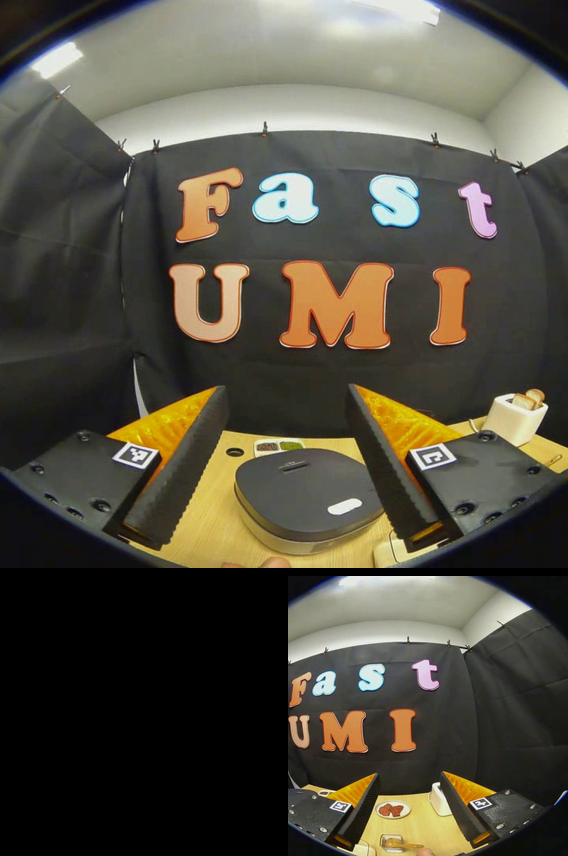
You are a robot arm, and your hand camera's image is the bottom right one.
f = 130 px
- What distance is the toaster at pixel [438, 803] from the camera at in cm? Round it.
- 45 centimeters
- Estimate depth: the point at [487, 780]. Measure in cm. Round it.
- 70 centimeters
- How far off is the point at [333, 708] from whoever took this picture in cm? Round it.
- 65 centimeters
